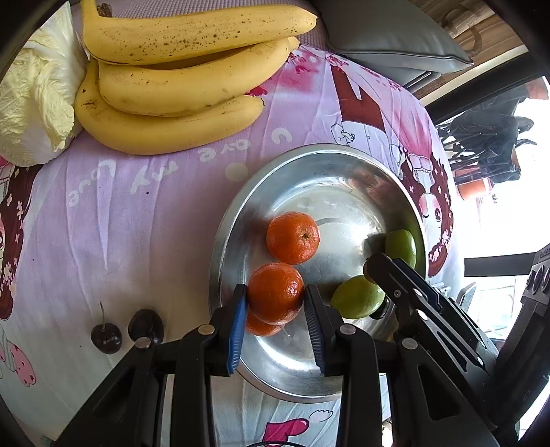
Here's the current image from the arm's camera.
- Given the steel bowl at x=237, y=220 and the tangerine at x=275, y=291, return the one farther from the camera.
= steel bowl
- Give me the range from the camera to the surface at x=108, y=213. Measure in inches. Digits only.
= 6.6
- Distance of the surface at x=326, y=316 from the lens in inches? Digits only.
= 3.6
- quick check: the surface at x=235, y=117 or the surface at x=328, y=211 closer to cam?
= surface at x=235, y=117
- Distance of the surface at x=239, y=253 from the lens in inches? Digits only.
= 8.2
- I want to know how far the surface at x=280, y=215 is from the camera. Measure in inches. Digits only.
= 9.2
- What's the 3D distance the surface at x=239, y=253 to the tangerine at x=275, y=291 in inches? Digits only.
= 3.8
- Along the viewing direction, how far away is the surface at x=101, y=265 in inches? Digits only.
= 6.3
